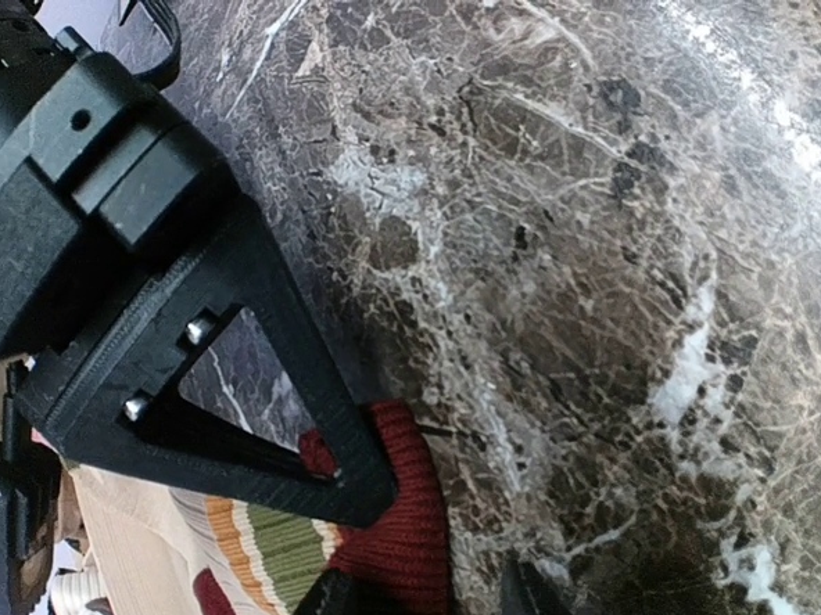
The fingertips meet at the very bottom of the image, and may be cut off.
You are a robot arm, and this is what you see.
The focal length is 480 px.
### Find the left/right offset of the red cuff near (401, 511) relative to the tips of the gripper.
0.007 m to the left

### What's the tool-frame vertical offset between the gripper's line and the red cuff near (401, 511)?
0.001 m up

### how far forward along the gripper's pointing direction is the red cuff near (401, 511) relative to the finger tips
0.022 m

